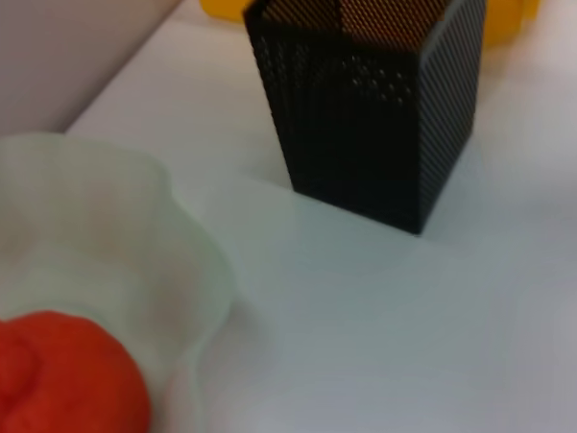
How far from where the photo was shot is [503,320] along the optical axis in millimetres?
250

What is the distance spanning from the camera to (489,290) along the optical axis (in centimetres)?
25.8

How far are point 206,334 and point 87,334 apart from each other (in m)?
0.051

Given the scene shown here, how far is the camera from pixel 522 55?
333 millimetres

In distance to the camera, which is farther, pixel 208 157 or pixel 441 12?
pixel 208 157

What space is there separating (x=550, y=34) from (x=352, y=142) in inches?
6.60

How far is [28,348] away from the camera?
20.7cm

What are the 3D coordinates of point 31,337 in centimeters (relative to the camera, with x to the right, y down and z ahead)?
(-9.4, 4.4, 21.4)

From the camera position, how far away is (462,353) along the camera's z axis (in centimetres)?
24.5

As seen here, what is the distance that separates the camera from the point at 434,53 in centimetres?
20.5

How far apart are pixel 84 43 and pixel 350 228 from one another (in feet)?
0.661

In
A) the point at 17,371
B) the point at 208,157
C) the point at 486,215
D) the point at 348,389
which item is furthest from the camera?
the point at 208,157

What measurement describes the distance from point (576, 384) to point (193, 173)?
212mm

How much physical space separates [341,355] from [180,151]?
155 millimetres

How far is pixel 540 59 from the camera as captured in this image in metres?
0.328

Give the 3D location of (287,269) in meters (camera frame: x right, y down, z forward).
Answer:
(0.000, 0.026, 0.282)

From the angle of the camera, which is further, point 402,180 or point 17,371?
point 402,180

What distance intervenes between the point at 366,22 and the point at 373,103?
0.247 ft

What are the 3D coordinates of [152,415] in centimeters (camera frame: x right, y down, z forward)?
(-5.7, 8.3, 24.4)

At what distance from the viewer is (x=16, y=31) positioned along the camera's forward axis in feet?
1.036

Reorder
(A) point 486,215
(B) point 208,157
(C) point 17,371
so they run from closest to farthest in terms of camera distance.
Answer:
(C) point 17,371 → (A) point 486,215 → (B) point 208,157

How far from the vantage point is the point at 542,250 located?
0.265 meters

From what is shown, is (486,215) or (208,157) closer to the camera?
(486,215)
